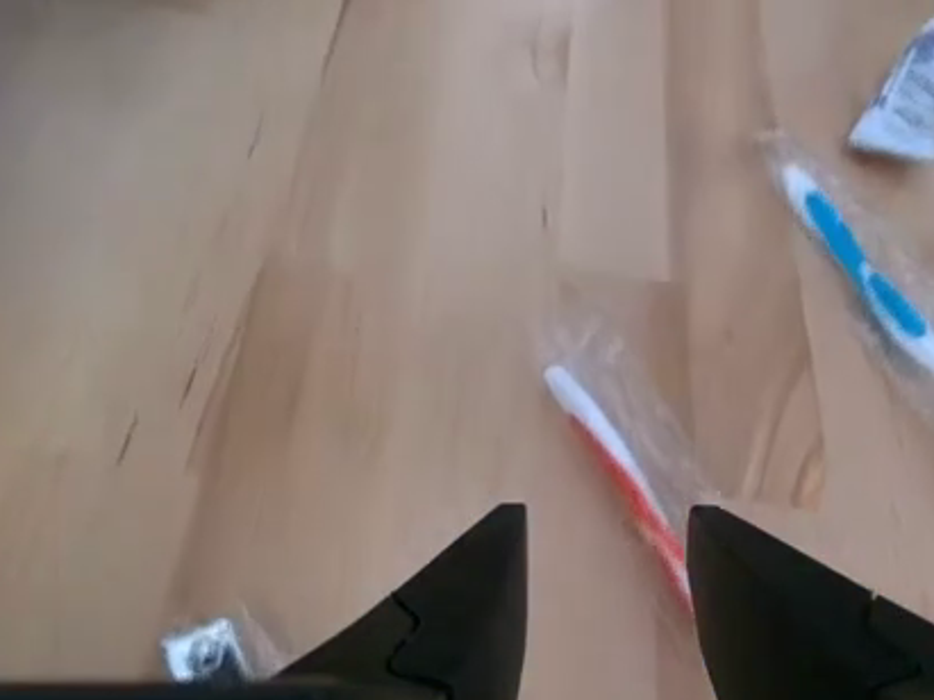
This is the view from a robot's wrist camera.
Q1. Going by the picture, should the toothpaste tube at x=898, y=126 be shifted left or right to make it less off-centre?
A1. Left

Q2. Sweeping your eyes across from the left edge, would the toothpaste tube be seen before or after the midpoint?
A2. After

